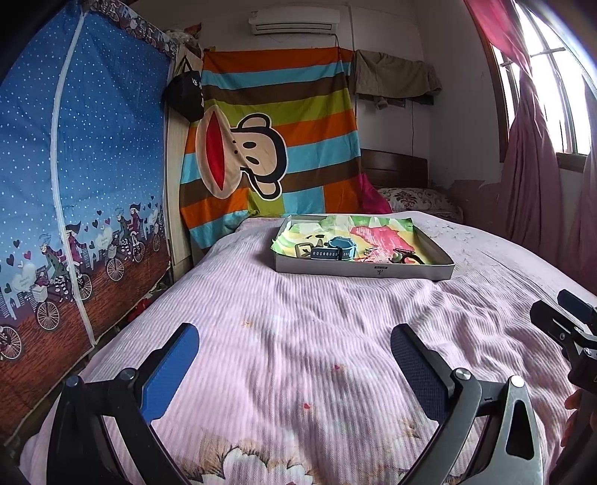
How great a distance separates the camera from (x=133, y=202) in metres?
0.78

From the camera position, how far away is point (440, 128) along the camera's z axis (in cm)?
139.5

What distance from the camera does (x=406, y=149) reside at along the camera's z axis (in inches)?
63.36

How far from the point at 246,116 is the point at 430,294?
1.69 metres

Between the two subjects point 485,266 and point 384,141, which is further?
point 384,141

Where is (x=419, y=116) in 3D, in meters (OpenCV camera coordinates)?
(1.100, -1.274, 1.516)

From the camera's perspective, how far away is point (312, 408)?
0.518 feet

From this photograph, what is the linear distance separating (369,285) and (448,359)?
7.27 inches

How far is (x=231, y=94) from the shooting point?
1.36m

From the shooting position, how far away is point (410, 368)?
3.33 inches

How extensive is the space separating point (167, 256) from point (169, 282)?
0.21 meters

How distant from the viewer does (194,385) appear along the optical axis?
0.15m

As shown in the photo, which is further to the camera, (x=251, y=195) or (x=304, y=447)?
(x=251, y=195)

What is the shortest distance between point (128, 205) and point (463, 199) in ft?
6.42

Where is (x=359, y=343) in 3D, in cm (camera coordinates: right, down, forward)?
(7.2, 9.4, 24.0)

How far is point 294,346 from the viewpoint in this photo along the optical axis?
226 mm

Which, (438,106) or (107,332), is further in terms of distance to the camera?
(438,106)

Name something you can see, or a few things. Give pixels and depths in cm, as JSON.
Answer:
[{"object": "pink bedspread", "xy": [298, 317], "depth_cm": 28.1}, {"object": "tray", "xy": [362, 269], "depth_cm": 37.2}, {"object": "watch", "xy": [330, 253], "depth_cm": 37.1}]
